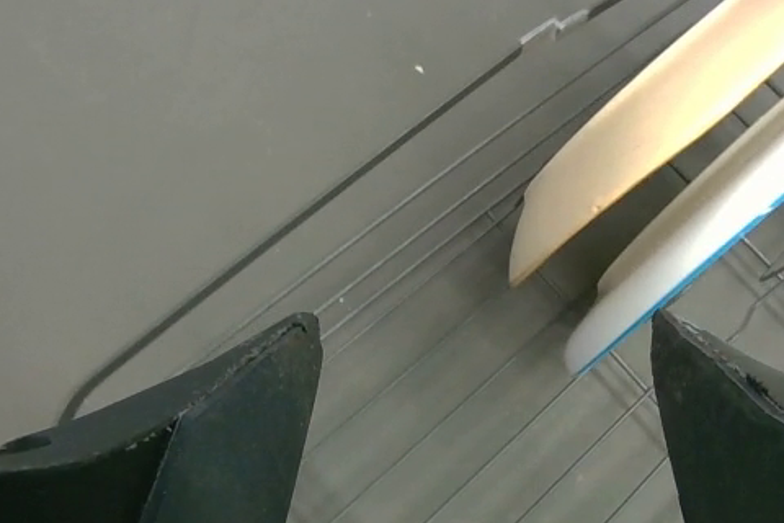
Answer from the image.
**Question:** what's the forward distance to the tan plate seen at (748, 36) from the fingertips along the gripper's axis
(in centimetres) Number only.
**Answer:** 9.7

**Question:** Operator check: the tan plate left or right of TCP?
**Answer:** right

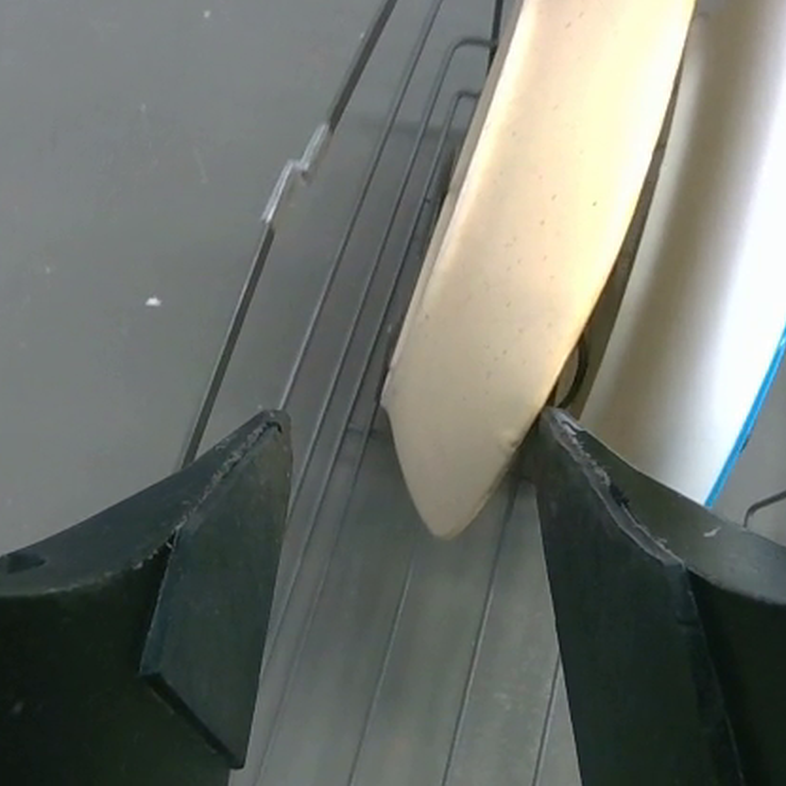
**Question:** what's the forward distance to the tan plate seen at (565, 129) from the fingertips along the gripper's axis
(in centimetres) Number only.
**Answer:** 4.0

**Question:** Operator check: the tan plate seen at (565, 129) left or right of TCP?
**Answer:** right

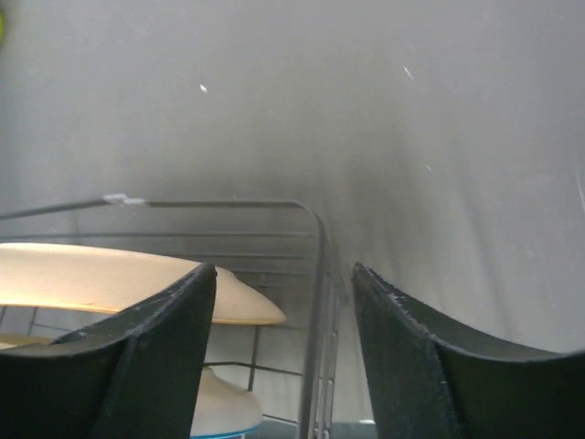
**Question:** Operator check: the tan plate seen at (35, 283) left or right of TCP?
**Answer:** left

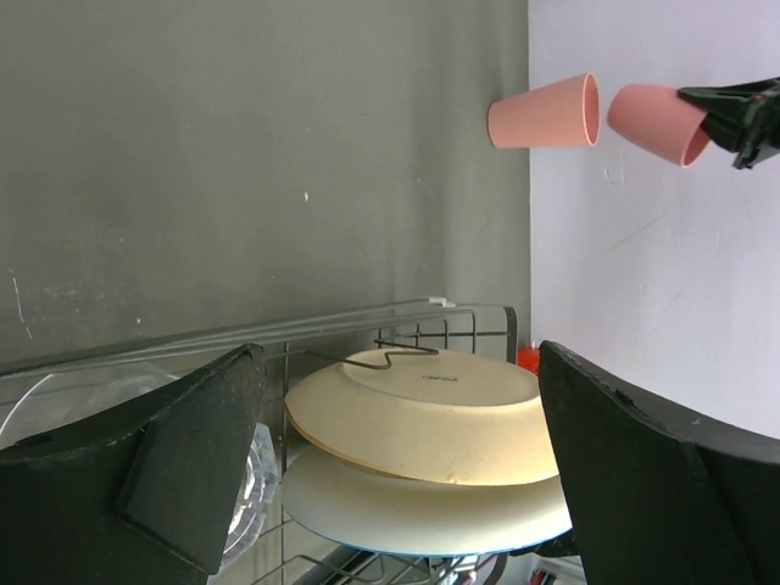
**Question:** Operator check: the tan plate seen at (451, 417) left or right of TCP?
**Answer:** right

